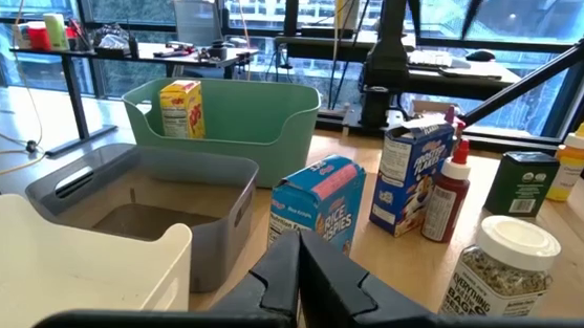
Query: Looking at this frame, should the TCP go left to align with the yellow box seen at (180, 109)?
a) Yes
b) No
Result: a
Query: What is the forward (approach-axis) distance from the jaw tips to the yellow box seen at (180, 109)?
a) 15.7 inches
b) 7.2 inches
c) 34.5 inches
d) 3.3 inches
Result: a
